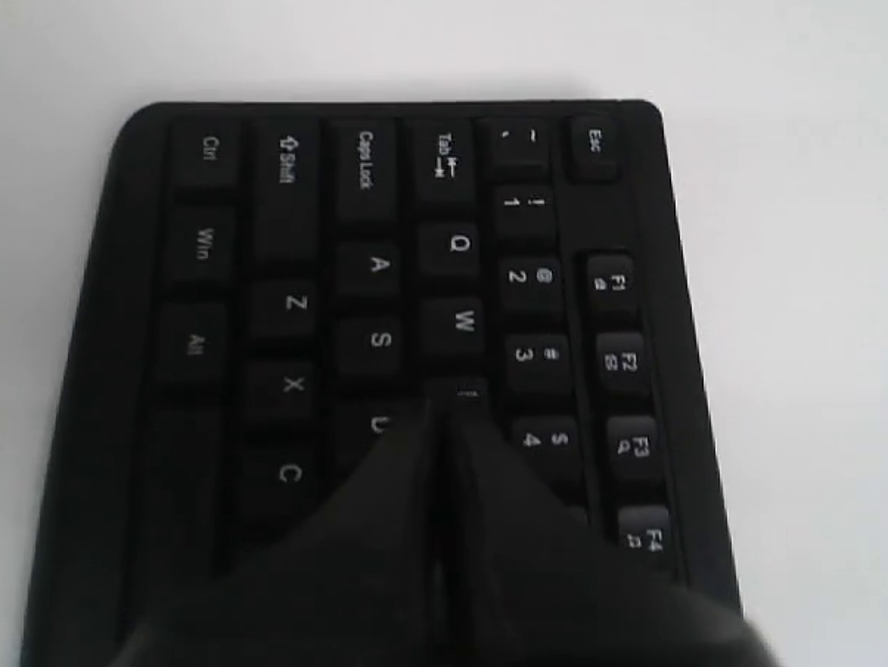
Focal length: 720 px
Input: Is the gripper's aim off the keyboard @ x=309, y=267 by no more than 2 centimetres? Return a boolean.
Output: False
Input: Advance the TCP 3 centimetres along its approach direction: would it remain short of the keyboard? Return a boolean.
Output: True
